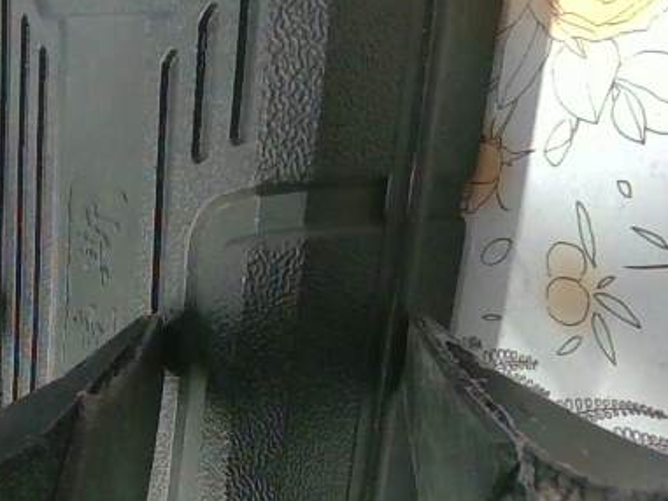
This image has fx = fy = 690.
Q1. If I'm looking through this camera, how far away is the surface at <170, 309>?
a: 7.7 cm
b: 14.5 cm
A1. b

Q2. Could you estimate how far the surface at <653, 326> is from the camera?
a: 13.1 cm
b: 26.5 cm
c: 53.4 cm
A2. a

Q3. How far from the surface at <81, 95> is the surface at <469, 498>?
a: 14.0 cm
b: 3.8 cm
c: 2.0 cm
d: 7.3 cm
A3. a

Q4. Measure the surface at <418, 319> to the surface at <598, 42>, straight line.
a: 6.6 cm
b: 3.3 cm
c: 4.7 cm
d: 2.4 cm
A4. a

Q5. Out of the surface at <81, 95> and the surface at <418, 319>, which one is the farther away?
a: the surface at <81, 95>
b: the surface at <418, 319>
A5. a

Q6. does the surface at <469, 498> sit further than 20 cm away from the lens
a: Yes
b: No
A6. b

